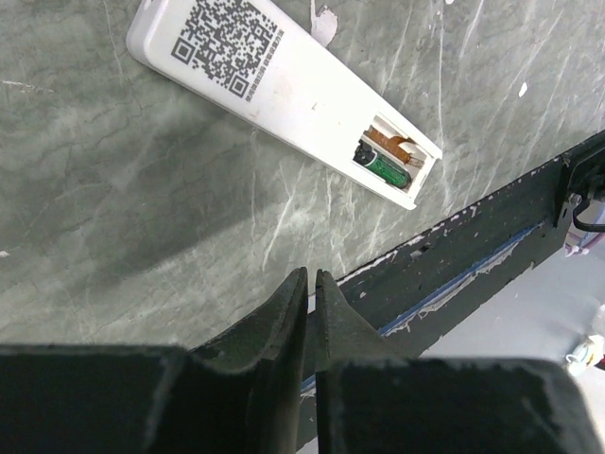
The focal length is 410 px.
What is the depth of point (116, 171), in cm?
13.5
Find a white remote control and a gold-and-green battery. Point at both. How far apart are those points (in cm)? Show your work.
White remote control: pixel (227, 46), depth ≈ 12.1 cm
Gold-and-green battery: pixel (369, 158), depth ≈ 18.1 cm
Difference in the image plane ≈ 5.3 cm
Depth difference = 18.1 - 12.1 = 6.0 cm
Distance = √(difference in the image plane² + depth difference²) = √(5.3² + 6.0²) = 8.0 cm
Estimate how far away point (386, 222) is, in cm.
23.9
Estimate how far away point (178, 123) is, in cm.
14.2
